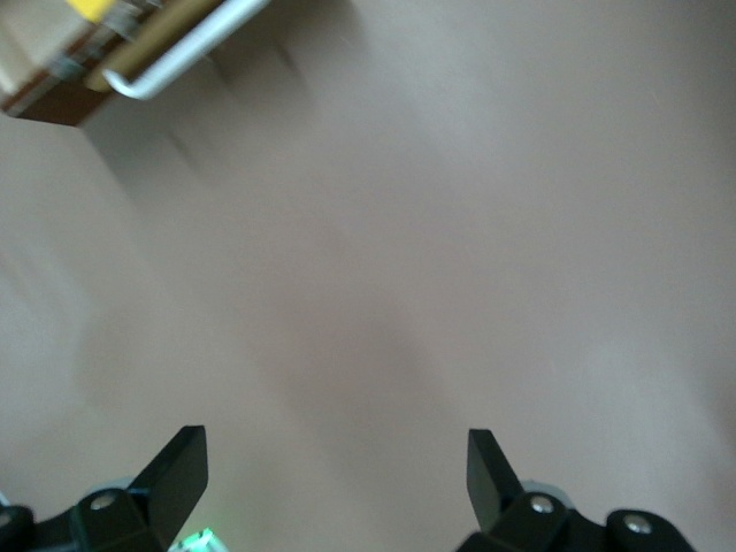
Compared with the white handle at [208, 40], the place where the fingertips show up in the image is lower.
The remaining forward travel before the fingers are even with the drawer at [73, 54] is 0.22 m.
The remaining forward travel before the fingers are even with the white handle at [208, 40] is 0.25 m.
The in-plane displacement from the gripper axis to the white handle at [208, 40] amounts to 0.13 m to the left and 0.24 m up.
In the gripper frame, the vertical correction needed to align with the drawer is 0.22 m up.
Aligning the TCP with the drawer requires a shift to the left.
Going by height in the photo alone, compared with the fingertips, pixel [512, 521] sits lower.
